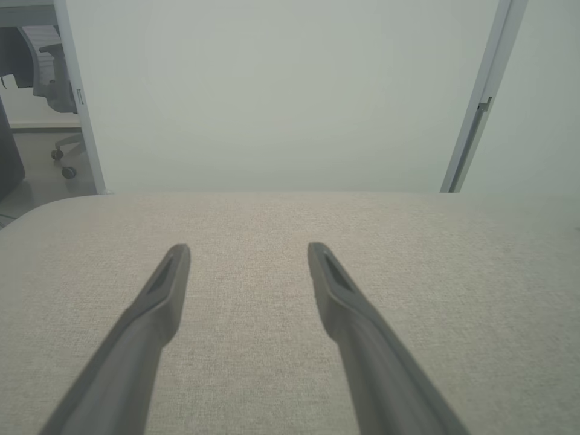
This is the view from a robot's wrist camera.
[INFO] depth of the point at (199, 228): 37.9 cm
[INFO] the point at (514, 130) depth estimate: 83.8 cm
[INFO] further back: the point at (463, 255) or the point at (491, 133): the point at (491, 133)
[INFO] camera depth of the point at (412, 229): 40.7 cm
